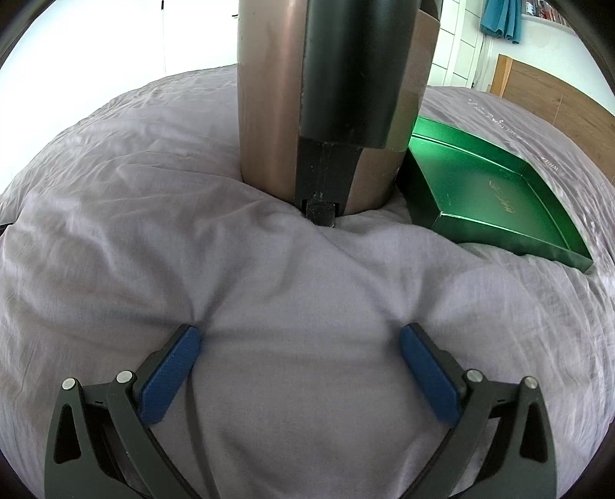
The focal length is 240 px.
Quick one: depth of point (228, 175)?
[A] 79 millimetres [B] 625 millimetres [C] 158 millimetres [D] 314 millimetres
C
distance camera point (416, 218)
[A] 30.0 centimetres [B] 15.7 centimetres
B
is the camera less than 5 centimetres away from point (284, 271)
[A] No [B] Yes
A
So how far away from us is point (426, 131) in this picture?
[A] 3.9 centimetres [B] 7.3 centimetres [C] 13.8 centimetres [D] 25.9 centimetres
D
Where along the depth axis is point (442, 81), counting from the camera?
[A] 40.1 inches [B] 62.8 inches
A
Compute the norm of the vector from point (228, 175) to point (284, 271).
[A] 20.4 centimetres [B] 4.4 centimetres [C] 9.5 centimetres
C
